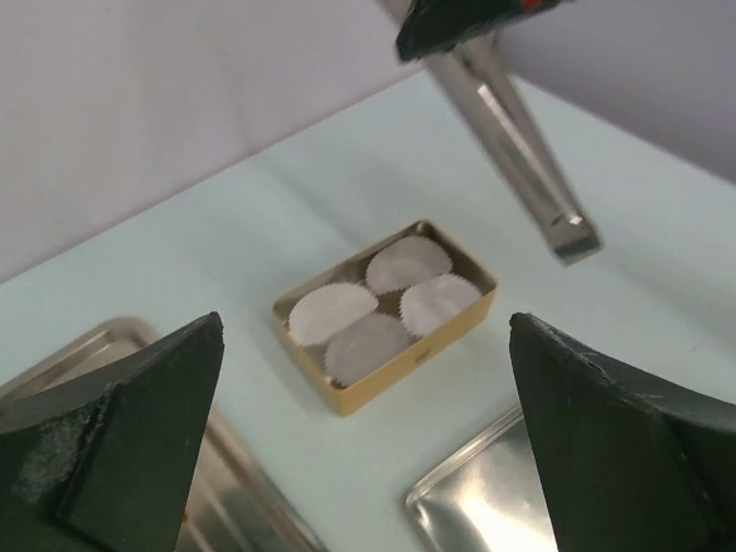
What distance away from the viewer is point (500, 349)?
47.6cm

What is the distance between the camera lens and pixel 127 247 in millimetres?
557

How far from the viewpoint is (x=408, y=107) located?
72.5cm

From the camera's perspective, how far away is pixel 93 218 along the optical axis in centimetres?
55.6

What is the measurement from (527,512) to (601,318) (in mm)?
213

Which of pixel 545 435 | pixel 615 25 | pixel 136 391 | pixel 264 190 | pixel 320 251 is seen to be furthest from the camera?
pixel 615 25

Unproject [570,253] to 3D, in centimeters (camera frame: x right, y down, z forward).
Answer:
(12.2, -1.3, 29.6)

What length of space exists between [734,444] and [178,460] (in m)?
0.11

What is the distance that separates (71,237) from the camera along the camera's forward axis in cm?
55.0

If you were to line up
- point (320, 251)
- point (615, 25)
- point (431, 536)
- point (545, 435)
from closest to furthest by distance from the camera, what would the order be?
1. point (545, 435)
2. point (431, 536)
3. point (320, 251)
4. point (615, 25)

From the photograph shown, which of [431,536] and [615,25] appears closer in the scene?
[431,536]

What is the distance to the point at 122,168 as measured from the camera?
0.55 metres

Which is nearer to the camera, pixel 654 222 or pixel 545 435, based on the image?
pixel 545 435

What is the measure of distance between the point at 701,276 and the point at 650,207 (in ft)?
0.35

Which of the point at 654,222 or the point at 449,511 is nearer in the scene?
the point at 449,511

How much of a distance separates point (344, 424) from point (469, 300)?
166 millimetres

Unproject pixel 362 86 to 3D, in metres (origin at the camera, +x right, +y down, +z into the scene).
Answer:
(-0.008, -0.280, 0.721)

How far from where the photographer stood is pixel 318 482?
0.40 meters

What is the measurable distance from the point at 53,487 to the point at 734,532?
93 mm

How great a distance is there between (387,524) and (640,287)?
1.174 feet

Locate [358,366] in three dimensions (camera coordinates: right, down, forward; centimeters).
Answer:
(-0.8, 8.0, 43.7)

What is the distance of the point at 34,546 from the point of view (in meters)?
0.07

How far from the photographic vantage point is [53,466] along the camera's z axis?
73 mm
